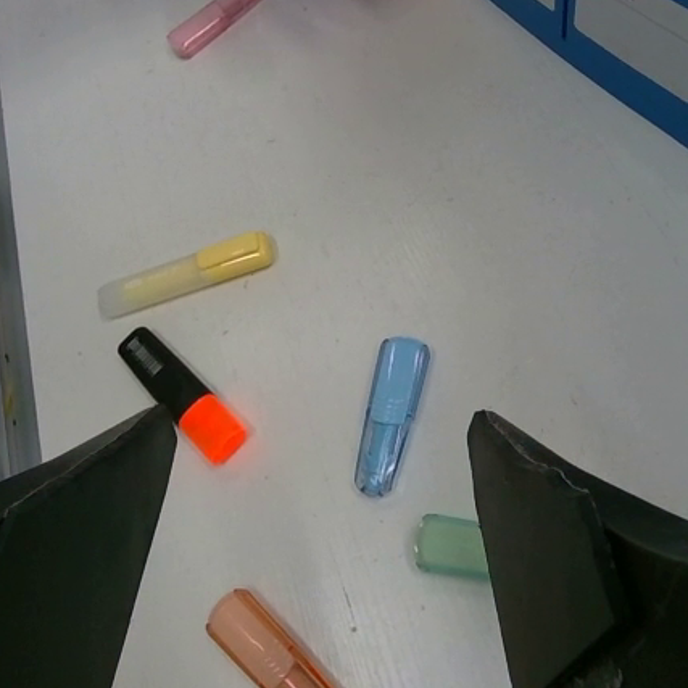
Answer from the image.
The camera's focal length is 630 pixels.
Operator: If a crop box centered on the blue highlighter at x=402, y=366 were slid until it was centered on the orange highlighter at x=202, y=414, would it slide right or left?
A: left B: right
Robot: A
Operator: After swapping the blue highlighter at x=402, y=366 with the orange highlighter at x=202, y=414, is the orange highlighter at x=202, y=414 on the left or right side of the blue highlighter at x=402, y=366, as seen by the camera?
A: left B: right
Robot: B
